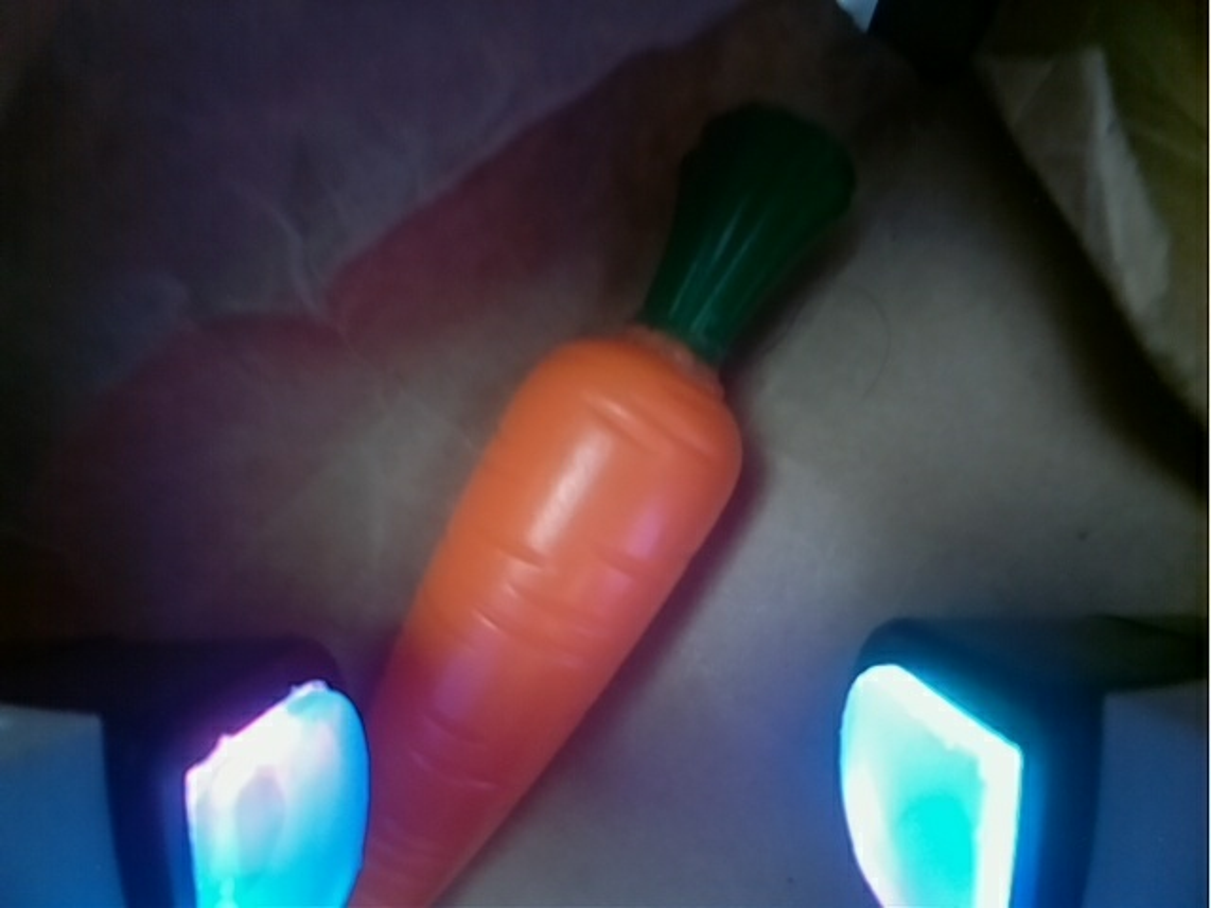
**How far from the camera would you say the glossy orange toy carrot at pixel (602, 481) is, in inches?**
2.7 inches from the camera.

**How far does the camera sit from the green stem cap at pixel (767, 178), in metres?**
Approximately 0.073 metres.

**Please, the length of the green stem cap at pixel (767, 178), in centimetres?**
About 3.0 centimetres.

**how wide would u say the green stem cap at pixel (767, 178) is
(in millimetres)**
About 17 millimetres, judging by the image.

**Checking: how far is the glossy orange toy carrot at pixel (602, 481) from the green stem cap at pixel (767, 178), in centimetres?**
Approximately 4.1 centimetres.

